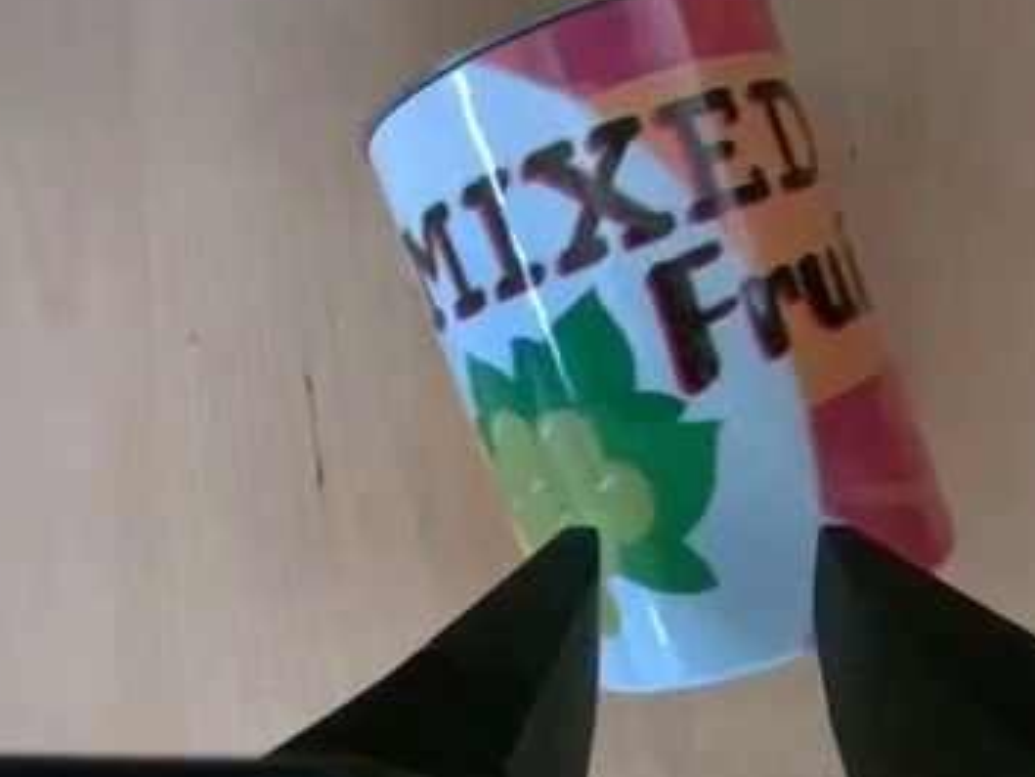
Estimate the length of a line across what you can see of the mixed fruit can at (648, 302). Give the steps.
Real size: about 8.4 cm
Edge pixels: (549, 15), (773, 664)
Apparent size = sqrt((773 - 549)^2 + (664 - 15)^2) = 687 px
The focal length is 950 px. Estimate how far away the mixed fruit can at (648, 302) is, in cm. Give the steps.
Distance from the camera = focal length * real size / apparent size = 950 * 8.4 / 687 = 11.6 cm
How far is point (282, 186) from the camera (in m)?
0.17
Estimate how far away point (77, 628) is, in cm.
17.0
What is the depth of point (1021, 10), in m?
0.19
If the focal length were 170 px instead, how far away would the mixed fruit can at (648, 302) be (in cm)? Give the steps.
Distance from the camera = focal length * real size / apparent size = 170 * 8.4 / 687 = 2.1 cm
